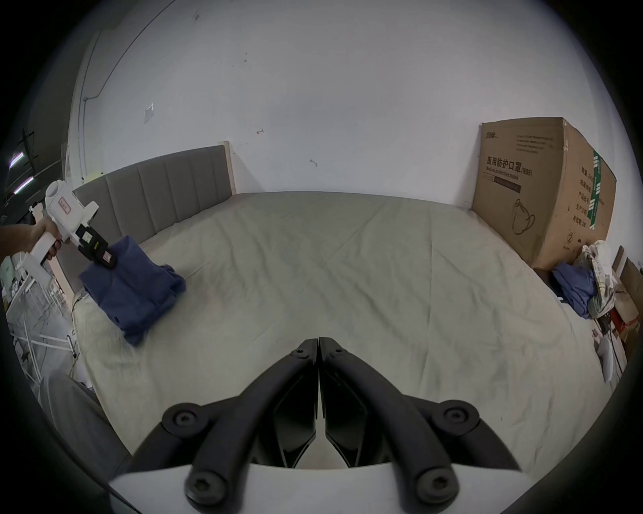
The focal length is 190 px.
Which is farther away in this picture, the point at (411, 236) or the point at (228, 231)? The point at (228, 231)
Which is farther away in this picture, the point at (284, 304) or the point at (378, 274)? The point at (378, 274)
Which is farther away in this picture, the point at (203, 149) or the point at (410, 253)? The point at (203, 149)
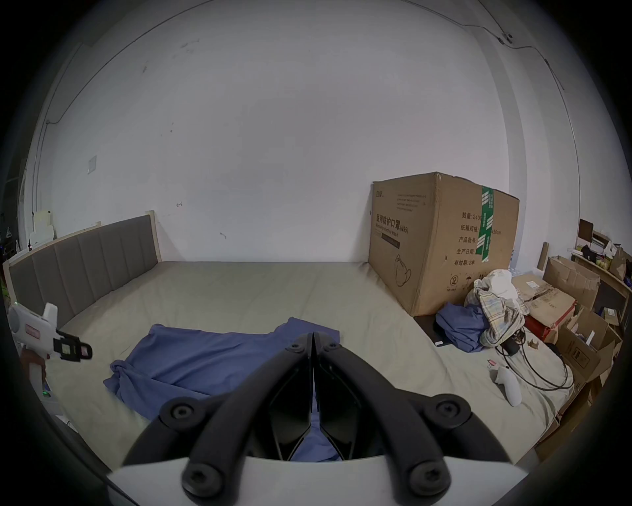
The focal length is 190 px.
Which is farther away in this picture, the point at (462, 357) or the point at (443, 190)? The point at (443, 190)
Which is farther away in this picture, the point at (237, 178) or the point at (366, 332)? The point at (237, 178)
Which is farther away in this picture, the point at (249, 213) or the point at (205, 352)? The point at (249, 213)
